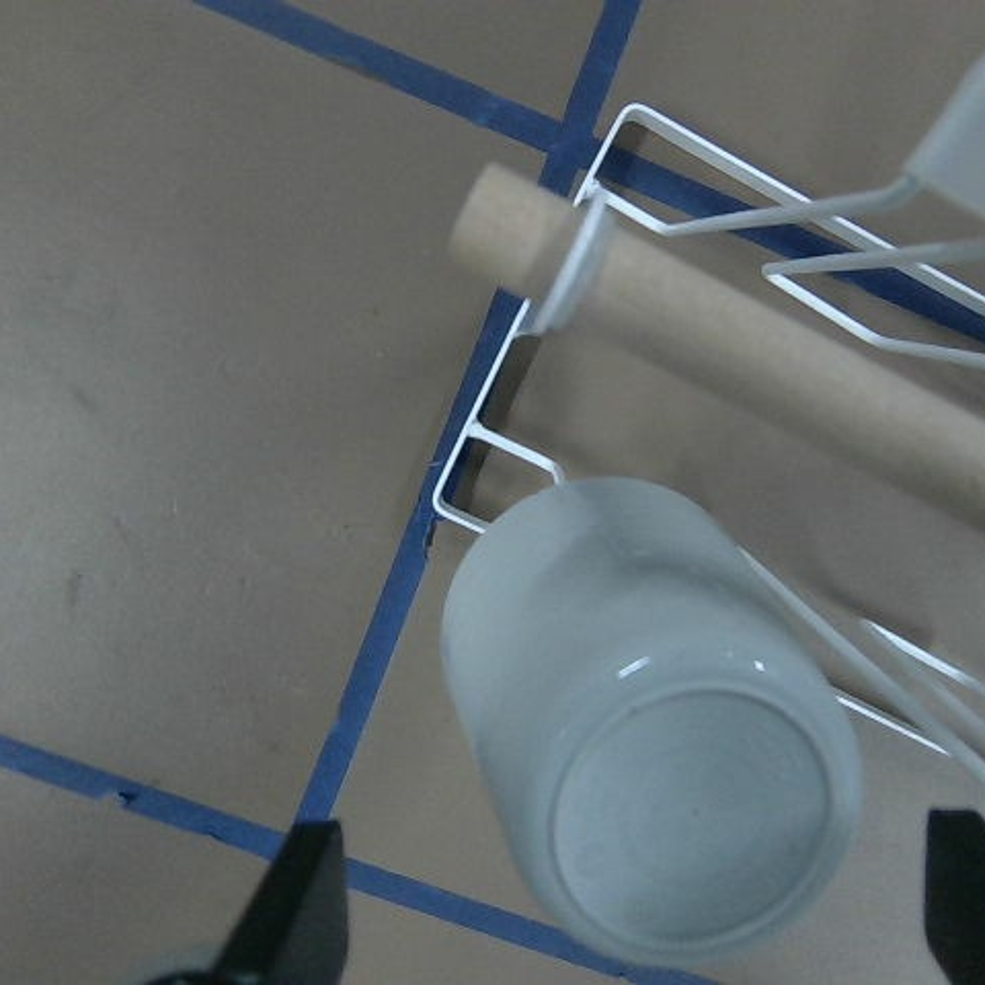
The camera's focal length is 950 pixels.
<question>Relative to the gripper, is the wooden dowel @ x=821, y=390 on the left?
a) No b) Yes</question>
<answer>a</answer>
<question>How far away is the pale grey-white IKEA cup @ x=649, y=782 from the hand's fingertips?
a) 4 mm b) 24 mm c) 13 mm d) 7 mm</question>
<answer>b</answer>
<question>What is the vertical displacement of the wooden dowel @ x=821, y=390 from the gripper axis in the gripper frame?
a) 75 mm up b) 75 mm down</question>
<answer>a</answer>
